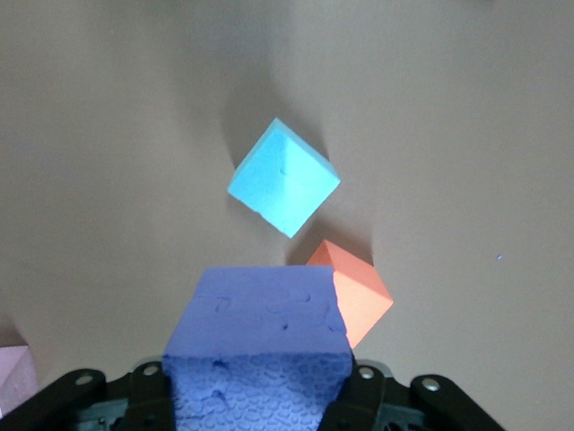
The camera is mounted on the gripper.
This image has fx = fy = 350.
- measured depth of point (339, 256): 31.6 centimetres
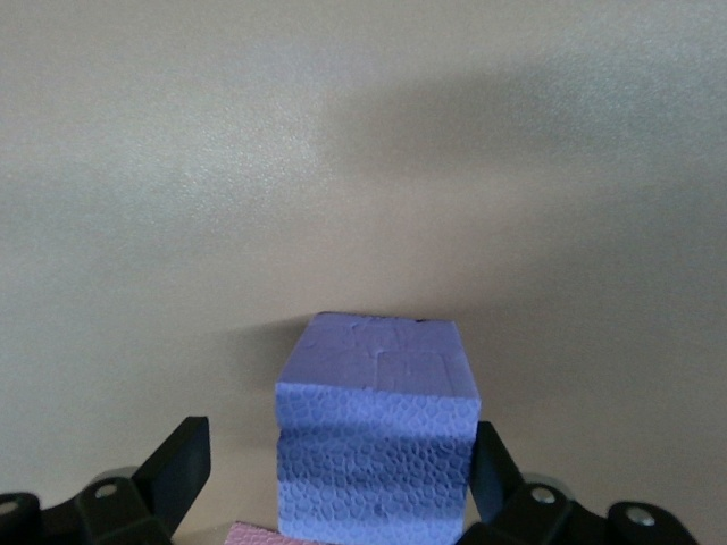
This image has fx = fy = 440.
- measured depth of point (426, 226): 17.1 centimetres
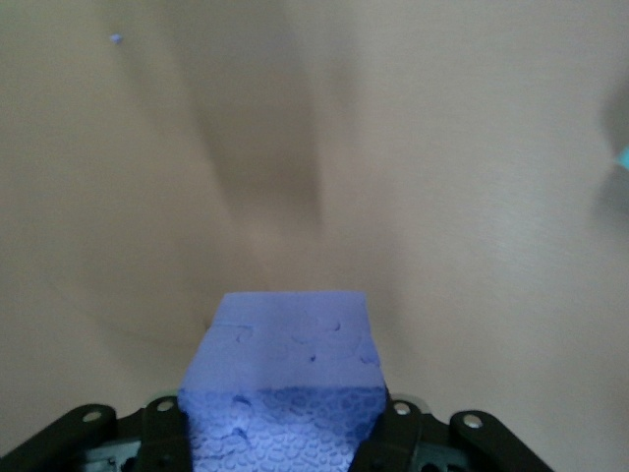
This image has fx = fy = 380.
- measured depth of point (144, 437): 9.4 centimetres
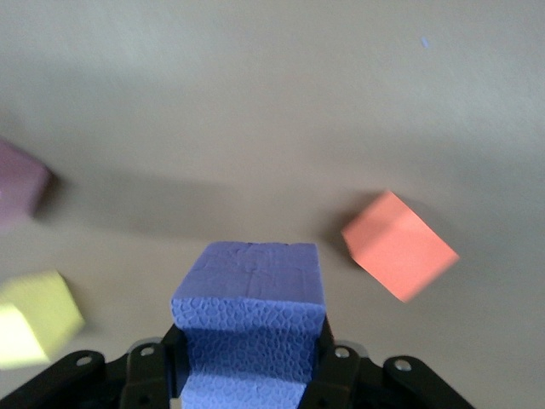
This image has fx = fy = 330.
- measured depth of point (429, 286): 34.8 centimetres
